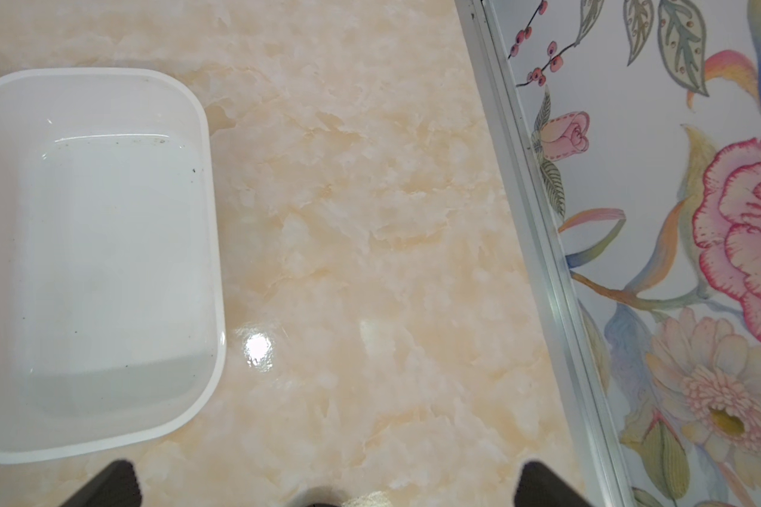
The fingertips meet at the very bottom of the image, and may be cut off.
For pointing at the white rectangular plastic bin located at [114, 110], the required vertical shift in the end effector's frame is up.
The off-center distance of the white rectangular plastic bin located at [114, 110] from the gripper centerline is 17.8 cm to the left.
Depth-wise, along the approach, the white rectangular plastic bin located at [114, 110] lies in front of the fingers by 28.1 cm.
